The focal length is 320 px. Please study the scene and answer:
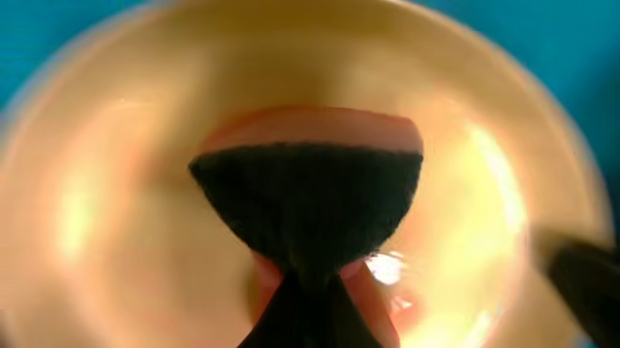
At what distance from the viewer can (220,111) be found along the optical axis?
0.324ft

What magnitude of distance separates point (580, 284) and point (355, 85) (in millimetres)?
89

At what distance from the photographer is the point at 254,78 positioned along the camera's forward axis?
0.316ft

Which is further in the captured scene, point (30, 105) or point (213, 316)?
point (213, 316)

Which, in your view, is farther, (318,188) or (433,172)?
(433,172)

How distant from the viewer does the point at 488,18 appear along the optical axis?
9.1cm

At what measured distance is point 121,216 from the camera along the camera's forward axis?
10.9cm

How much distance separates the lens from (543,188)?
0.105 meters

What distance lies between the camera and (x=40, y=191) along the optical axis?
10.4 centimetres

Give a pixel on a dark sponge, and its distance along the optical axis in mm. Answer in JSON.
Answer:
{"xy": [305, 202], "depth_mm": 80}

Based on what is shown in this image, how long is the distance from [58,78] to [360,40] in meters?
0.093

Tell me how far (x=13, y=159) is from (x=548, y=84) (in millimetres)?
173

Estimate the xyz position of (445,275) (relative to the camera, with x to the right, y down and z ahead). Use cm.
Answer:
(5.0, 3.8, 11.8)

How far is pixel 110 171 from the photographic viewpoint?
104 millimetres

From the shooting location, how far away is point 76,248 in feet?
0.362

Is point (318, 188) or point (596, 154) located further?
point (596, 154)

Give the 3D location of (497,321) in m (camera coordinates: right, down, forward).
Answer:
(0.073, 0.058, 0.123)
